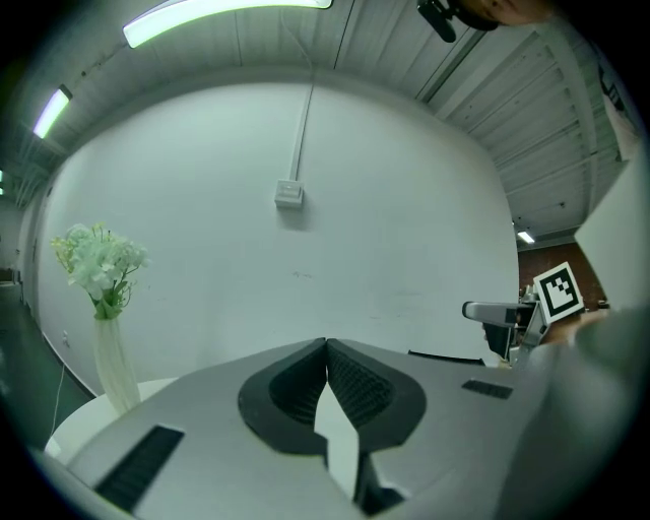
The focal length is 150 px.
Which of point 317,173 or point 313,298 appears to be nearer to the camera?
point 313,298

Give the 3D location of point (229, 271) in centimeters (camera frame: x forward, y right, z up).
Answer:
(43.9, -30.3, -3.3)

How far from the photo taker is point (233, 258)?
0.446 meters

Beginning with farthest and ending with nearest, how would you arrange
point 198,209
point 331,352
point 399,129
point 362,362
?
point 399,129, point 198,209, point 331,352, point 362,362

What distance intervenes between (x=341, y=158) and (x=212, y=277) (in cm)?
65.2

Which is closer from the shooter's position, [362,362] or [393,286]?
[362,362]

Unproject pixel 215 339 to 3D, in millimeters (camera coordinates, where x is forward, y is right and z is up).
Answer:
(404, -354, -255)

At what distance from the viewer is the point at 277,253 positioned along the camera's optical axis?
18.64 inches

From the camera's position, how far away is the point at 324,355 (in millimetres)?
100

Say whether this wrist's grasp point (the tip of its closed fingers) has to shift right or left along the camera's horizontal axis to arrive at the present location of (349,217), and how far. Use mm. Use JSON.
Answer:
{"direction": "right", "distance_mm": 81}

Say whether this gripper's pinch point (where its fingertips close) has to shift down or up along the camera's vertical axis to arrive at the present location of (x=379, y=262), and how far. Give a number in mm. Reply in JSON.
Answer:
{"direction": "up", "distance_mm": 49}

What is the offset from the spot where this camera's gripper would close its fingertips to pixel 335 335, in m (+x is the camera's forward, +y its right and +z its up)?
(0.365, 0.027, -0.192)

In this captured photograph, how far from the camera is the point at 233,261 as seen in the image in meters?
0.445

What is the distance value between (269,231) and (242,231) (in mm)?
92

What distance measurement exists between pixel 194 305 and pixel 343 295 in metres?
0.500

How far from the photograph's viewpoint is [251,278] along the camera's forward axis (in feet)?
1.476

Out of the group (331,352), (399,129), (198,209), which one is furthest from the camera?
(399,129)

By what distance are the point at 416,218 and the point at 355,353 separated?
2.216 ft

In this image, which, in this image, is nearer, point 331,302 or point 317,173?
point 331,302

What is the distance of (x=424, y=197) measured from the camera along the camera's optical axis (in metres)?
0.617

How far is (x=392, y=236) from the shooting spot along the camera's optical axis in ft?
1.824

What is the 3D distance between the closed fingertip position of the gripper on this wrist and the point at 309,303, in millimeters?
376

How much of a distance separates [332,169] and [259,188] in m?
0.286

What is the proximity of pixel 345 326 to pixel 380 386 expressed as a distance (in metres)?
0.459

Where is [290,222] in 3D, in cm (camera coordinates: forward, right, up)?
(49.2, -11.2, 12.7)

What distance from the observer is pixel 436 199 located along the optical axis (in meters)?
0.632

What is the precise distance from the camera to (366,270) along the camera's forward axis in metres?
0.520
